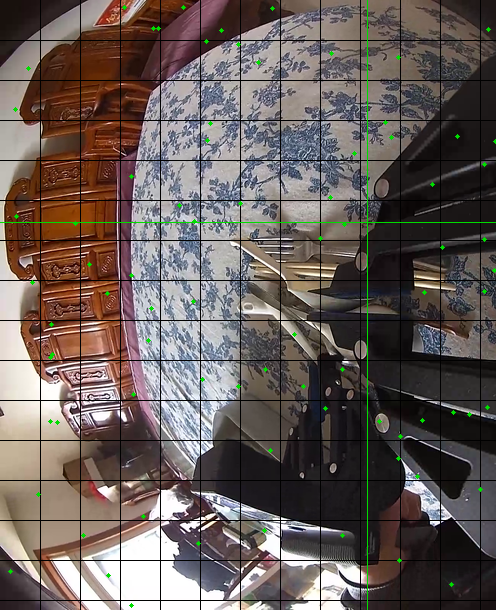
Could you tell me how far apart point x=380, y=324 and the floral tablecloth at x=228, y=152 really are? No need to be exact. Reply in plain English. The real-world distance between point x=380, y=324 and the floral tablecloth at x=228, y=152 is approximately 27 centimeters.
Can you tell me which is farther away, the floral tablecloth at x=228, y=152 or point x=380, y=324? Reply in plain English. Comparing how far the floral tablecloth at x=228, y=152 and point x=380, y=324 are from the camera, the farther is the floral tablecloth at x=228, y=152.
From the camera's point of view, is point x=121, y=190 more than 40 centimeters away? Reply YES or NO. YES
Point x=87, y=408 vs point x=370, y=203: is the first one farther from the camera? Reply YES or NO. YES
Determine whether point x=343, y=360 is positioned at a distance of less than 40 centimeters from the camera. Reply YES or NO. YES
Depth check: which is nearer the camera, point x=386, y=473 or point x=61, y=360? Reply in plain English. Point x=386, y=473 and point x=61, y=360 differ in depth, and the closer of them is point x=386, y=473.
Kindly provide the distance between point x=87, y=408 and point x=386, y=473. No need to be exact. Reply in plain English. Taking depth into account, point x=87, y=408 and point x=386, y=473 are 187 centimeters apart.
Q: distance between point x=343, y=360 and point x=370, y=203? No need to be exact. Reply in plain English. The distance of point x=343, y=360 from point x=370, y=203 is about 14 centimeters.
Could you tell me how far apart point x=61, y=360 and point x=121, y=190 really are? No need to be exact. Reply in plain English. distance from point x=61, y=360 to point x=121, y=190 is roughly 106 centimeters
